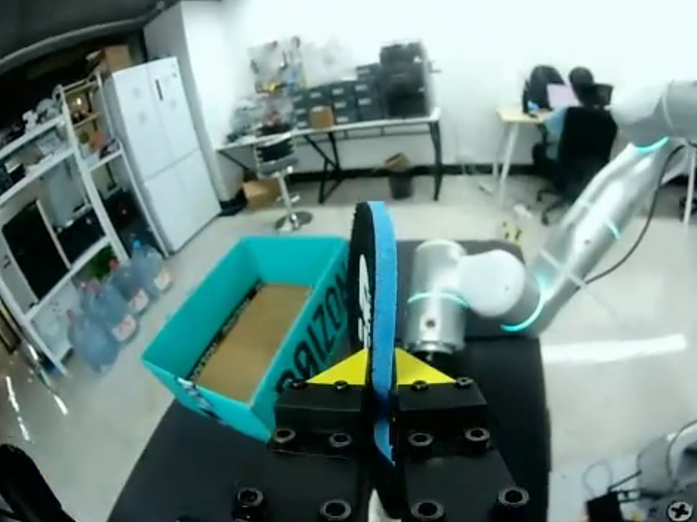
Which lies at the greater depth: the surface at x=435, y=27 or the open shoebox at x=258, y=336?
Between the surface at x=435, y=27 and the open shoebox at x=258, y=336, the more distant from the lens is the surface at x=435, y=27.

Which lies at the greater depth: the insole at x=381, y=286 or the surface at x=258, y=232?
Between the insole at x=381, y=286 and the surface at x=258, y=232, the more distant from the lens is the surface at x=258, y=232.

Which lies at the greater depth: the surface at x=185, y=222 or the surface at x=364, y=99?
Between the surface at x=185, y=222 and the surface at x=364, y=99, the more distant from the lens is the surface at x=185, y=222.

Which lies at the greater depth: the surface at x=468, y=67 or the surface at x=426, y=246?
Between the surface at x=468, y=67 and the surface at x=426, y=246, the more distant from the lens is the surface at x=468, y=67.

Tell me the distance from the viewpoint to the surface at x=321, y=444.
The image puts the surface at x=321, y=444 at a depth of 0.07 meters.

